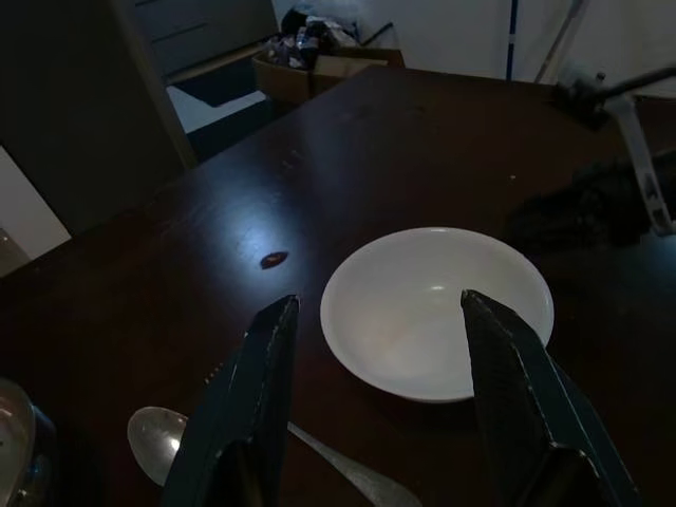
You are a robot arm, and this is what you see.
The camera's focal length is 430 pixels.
Camera distance of pixel (554, 420)?
=> It's 2.7 inches away.
Camera distance of pixel (278, 214)?
=> It's 19.0 inches away.
Camera distance of the bowl at pixel (436, 313)?
=> It's 13.6 inches away.
Camera distance of pixel (229, 373)?
=> It's 3.1 inches away.
Camera distance of pixel (410, 449)?
=> It's 11.0 inches away.
Camera distance of pixel (308, 436)?
=> It's 11.6 inches away.
What depth does the camera see pixel (633, 117) at?
=> 10.3 inches or so.
Less than 20 inches from the camera: is that where pixel (34, 437) is? Reply YES or NO.
=> YES.
